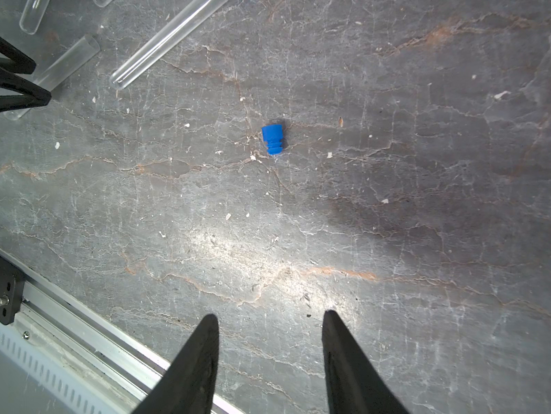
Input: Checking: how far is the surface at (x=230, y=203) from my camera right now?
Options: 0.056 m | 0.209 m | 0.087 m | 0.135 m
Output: 0.209 m
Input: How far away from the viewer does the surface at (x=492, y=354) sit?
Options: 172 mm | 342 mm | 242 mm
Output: 172 mm
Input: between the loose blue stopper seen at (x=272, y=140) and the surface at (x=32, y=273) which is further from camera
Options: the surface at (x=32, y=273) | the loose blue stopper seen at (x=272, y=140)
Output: the surface at (x=32, y=273)
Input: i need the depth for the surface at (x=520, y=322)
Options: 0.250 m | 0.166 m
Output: 0.166 m
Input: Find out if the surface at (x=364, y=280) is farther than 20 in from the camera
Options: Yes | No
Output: No
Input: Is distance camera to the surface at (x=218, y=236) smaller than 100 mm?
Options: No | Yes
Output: No
